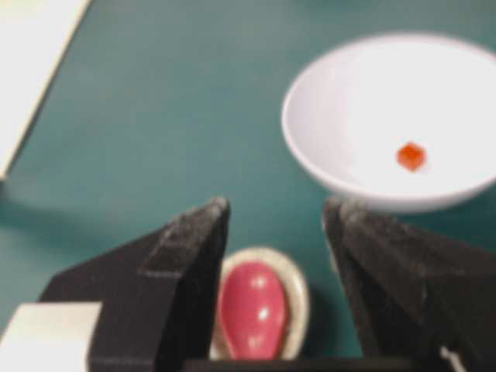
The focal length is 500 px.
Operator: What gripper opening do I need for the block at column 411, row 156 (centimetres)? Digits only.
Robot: 1.8
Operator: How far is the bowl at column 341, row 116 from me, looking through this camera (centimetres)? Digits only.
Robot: 39.5
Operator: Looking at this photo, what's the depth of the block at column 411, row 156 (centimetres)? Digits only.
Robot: 36.2
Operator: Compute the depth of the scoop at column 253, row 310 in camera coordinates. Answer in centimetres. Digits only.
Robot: 29.4
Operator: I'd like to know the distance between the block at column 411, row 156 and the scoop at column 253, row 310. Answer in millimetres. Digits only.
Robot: 164
